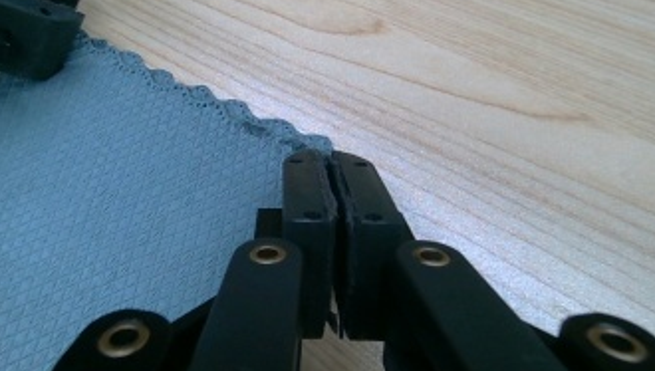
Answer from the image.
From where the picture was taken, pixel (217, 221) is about 9 centimeters away.
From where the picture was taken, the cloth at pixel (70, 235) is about 9 centimeters away.
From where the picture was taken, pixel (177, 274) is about 9 centimeters away.
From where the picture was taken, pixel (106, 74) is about 12 centimeters away.
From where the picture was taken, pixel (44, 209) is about 9 centimeters away.
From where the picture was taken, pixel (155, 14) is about 14 centimeters away.
